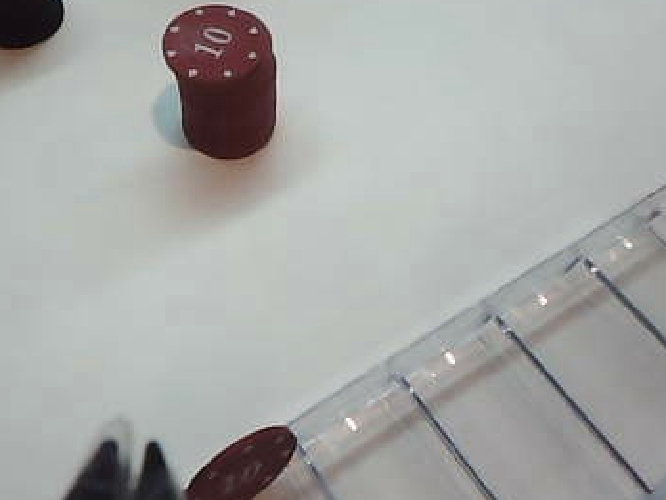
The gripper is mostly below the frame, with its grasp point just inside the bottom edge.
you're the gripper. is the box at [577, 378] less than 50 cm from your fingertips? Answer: Yes.
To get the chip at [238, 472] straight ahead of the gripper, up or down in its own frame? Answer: Down.
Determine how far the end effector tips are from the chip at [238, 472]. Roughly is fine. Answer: About 0.17 m.
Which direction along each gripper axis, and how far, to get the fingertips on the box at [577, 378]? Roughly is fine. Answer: Right: 0.13 m; down: 0.13 m; forward: 0.15 m.
